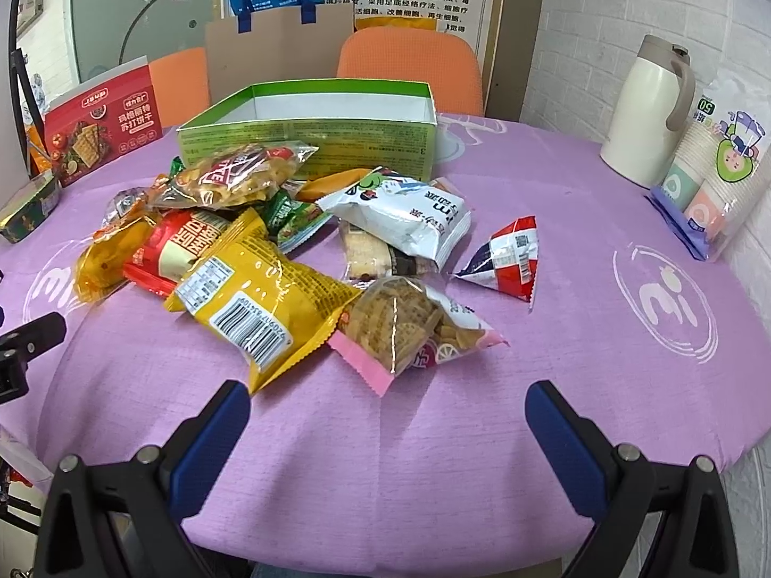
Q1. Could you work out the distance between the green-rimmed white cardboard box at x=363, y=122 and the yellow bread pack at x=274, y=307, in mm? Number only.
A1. 193

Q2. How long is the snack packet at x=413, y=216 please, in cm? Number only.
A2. 8.3

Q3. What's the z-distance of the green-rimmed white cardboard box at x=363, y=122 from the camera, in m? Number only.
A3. 0.266

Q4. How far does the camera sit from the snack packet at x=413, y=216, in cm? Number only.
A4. 20.6

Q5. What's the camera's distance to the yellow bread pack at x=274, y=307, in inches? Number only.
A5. 6.4

